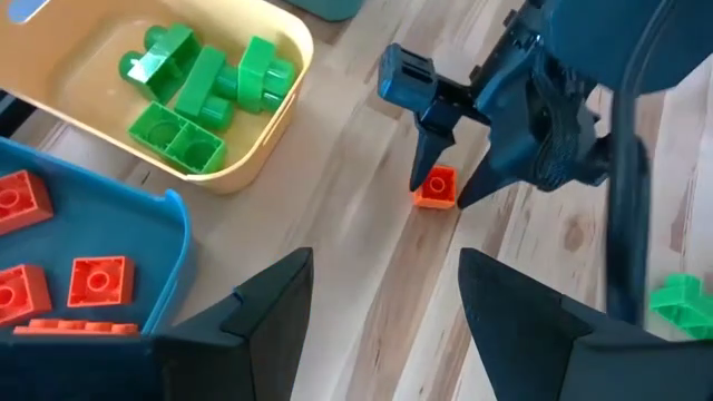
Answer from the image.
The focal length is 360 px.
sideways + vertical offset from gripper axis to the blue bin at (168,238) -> 15.9 centimetres to the left / 6.6 centimetres down
